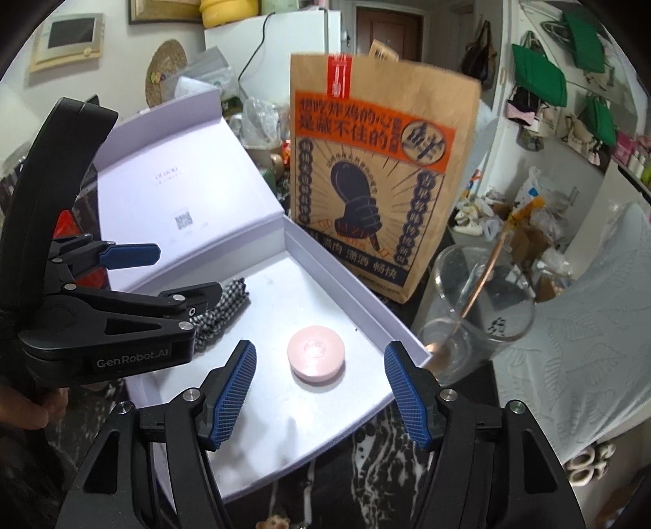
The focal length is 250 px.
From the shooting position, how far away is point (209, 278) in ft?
0.895

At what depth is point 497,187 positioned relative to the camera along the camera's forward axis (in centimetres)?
150.4

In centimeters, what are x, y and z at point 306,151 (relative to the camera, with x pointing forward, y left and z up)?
(21.2, 1.3, 11.7)

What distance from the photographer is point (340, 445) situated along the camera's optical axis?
175 millimetres

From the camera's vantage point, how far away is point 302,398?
20.0 centimetres

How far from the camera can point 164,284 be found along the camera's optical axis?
0.775ft

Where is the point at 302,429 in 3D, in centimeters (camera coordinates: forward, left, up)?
(18.1, 1.5, -12.6)

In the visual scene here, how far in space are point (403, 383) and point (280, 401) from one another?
143mm

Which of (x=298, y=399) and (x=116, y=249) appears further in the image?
(x=298, y=399)

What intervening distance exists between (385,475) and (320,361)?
117 millimetres

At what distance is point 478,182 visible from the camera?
150.5cm

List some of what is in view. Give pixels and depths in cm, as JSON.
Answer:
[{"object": "copper-coloured spoon", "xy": [472, 301], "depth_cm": 18.0}, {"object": "pink compact", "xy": [316, 359], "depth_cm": 20.3}]

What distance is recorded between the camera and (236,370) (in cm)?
9.1

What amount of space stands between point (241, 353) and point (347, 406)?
0.440 feet

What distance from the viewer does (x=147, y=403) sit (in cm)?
15.8

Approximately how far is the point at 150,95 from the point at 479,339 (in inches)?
28.18

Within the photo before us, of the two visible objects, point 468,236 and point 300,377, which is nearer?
point 300,377

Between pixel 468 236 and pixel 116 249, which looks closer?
pixel 116 249
